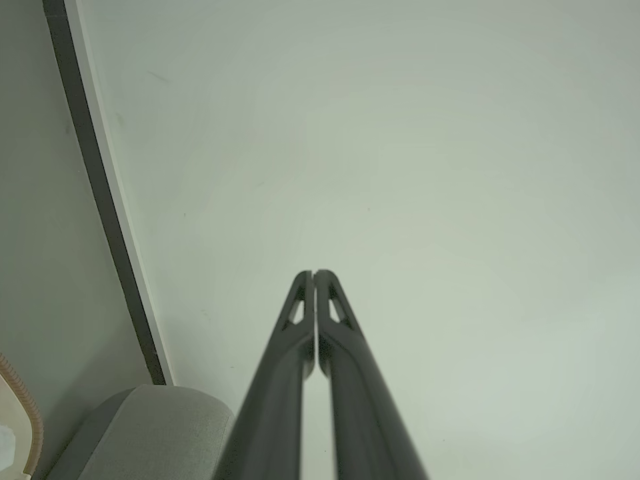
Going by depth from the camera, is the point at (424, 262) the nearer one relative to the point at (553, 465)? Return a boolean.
True
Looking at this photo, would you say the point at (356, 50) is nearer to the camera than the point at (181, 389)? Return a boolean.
True
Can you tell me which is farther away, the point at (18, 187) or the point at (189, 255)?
The point at (189, 255).
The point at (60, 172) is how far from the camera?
24.0 in.
